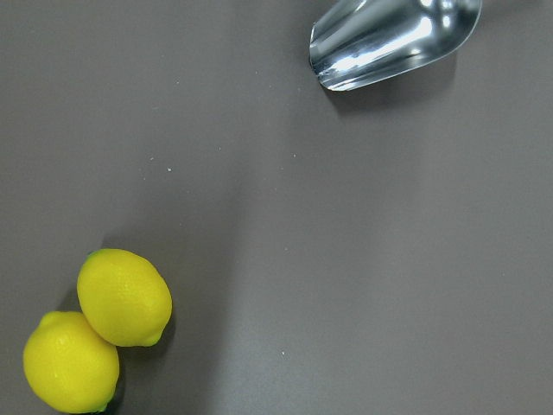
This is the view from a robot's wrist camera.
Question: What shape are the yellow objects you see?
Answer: They are rounded ovals with slightly pointed ends.

Question: distance point (96, 95) and the metal scoop at pixel (388, 39)
Measure in inches. Digits only.
Answer: 11.0

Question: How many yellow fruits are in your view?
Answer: Two yellow fruits.

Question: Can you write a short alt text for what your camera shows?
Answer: Two lemons and a shiny metal scoop lie on a plain grey surface.

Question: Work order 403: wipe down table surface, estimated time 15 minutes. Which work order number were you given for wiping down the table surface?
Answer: The work order number is 403.

